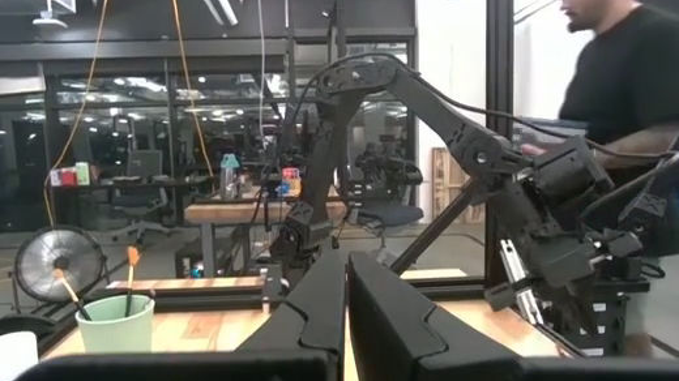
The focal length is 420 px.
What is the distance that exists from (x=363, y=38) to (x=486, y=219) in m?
3.758

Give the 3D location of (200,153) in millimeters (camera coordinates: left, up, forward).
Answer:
(1379, 367, 4120)

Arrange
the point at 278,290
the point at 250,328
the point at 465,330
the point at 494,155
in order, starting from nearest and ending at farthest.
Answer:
the point at 465,330
the point at 494,155
the point at 250,328
the point at 278,290

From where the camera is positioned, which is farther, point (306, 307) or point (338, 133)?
point (338, 133)

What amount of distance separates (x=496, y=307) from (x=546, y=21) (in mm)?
4039

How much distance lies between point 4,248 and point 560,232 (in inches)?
186.62

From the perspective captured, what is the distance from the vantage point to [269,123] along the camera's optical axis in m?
4.121

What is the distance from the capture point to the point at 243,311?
0.722 m

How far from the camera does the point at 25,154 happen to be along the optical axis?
400.9cm

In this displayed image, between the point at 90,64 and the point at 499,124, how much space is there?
4.403m

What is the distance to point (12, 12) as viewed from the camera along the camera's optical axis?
3907 mm

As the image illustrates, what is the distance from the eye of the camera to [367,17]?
4.178 metres

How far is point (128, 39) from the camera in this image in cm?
401.4

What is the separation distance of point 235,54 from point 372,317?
4.346 meters

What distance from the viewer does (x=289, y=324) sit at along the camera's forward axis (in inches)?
2.61

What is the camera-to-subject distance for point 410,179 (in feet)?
6.852

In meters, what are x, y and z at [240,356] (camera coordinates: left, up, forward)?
(0.008, -0.014, 0.035)

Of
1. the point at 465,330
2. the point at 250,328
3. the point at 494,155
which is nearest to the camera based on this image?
the point at 465,330

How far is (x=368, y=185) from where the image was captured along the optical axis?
2423 mm

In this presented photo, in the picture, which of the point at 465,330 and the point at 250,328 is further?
the point at 250,328

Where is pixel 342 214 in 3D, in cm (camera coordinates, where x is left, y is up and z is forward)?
(-1.3, -12.0, 209.1)

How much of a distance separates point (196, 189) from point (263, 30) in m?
1.673

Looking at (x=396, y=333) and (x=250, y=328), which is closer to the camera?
(x=396, y=333)
